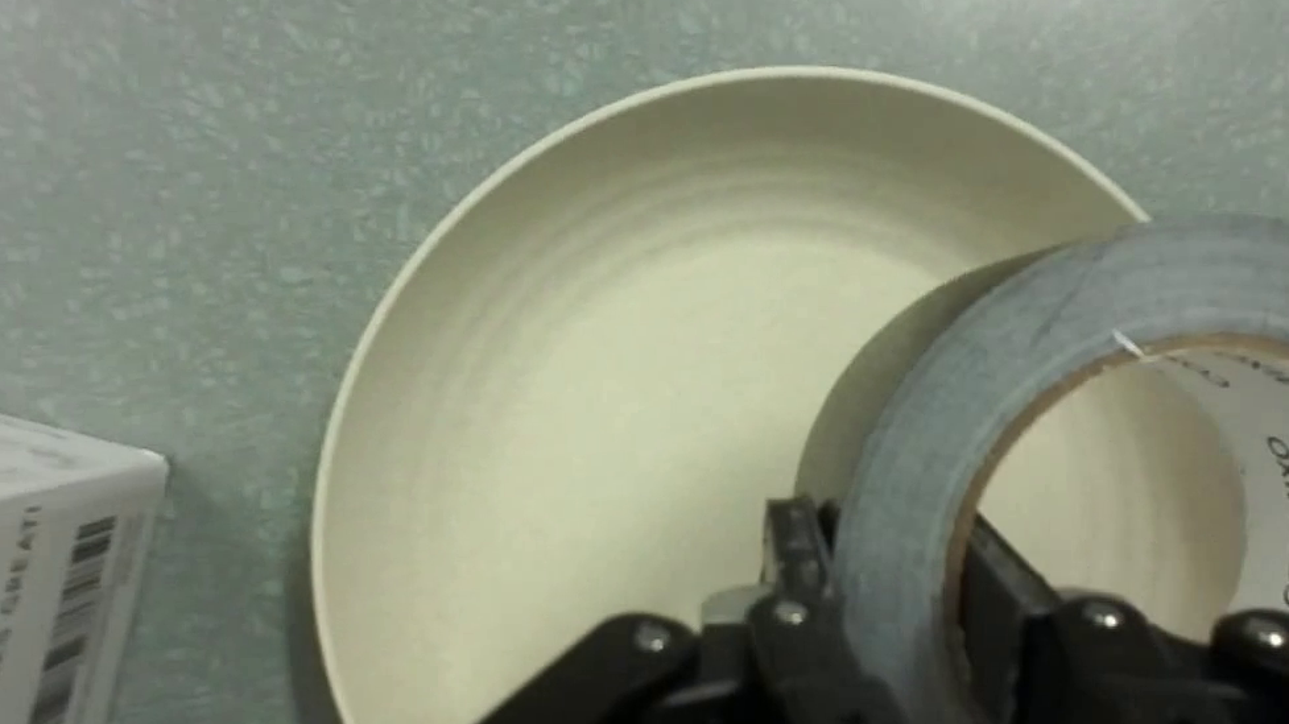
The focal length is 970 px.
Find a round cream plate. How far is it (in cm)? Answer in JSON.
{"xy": [629, 314], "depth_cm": 27.4}
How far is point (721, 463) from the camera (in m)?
0.279
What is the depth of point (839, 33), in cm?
27.6
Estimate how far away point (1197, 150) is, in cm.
28.7
